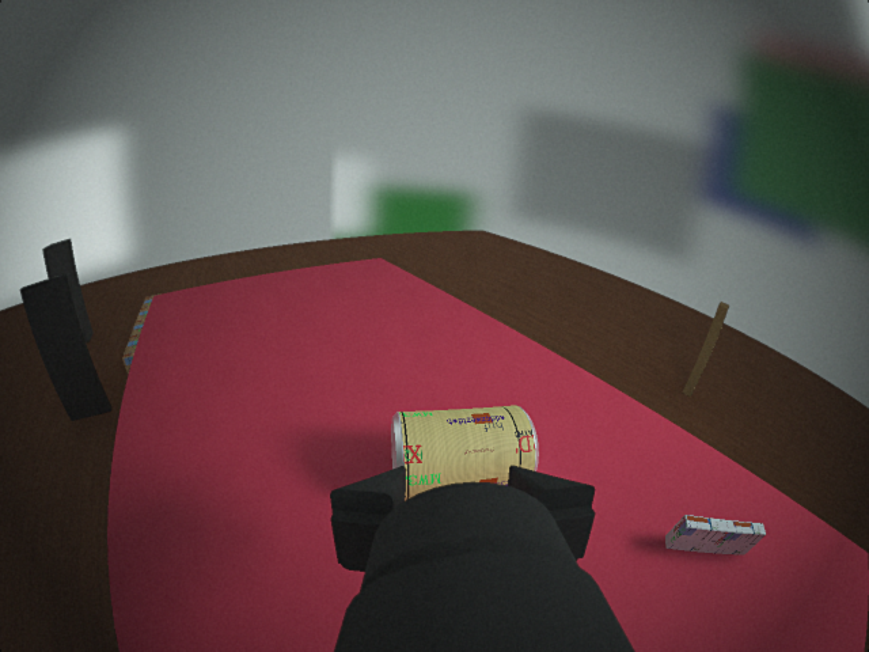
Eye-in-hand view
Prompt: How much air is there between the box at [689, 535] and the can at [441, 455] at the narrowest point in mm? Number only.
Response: 144

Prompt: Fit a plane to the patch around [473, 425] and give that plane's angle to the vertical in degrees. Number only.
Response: 82

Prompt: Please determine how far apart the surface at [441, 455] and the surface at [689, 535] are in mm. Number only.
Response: 229

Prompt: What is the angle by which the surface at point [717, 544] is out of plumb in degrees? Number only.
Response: 0

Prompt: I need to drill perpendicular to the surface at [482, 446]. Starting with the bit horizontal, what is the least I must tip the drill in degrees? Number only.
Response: 54

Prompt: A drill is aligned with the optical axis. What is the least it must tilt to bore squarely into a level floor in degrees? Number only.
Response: 64

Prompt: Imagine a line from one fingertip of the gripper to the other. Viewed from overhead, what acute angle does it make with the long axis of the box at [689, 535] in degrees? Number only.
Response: 22

